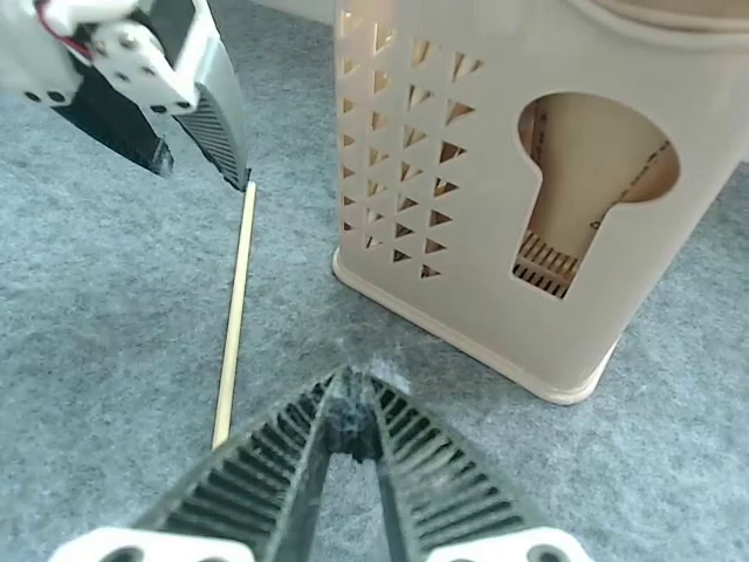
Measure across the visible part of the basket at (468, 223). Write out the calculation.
Physical size: about 14.7 cm
Edge pixels: (341, 201), (712, 201)
Size in pixels = 712 - 341 = 371 px
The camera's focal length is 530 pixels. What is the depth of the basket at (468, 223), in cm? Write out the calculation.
Depth = focal length * physical size / size in pixels = 530 * 14.7 / 371 = 21.0 cm
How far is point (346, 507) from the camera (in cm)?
19.5
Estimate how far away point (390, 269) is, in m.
0.251
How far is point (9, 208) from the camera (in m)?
0.287
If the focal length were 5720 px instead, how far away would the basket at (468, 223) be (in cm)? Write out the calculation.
Depth = focal length * physical size / size in pixels = 5720 * 14.7 / 371 = 226.6 cm
